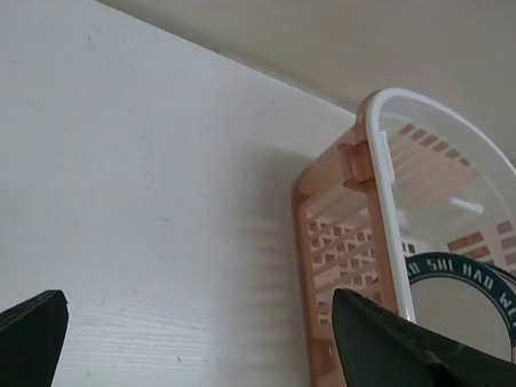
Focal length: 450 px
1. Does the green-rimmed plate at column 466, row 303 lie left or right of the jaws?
Right
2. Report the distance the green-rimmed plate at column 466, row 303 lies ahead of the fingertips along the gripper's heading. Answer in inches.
Roughly 6.2 in
